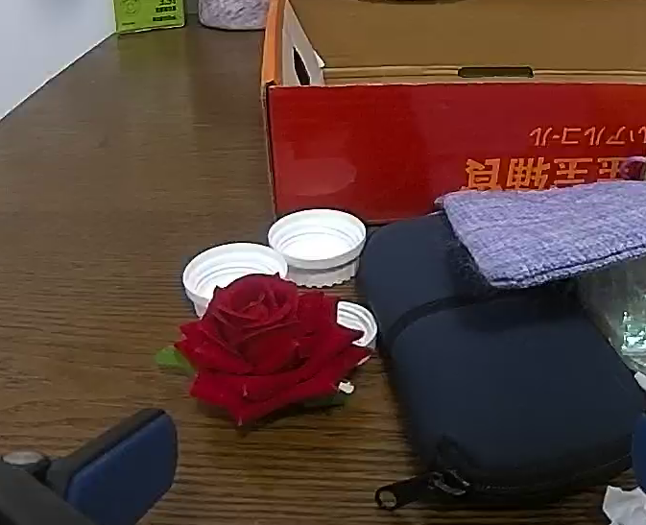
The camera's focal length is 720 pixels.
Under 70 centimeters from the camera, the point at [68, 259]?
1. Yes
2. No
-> 1
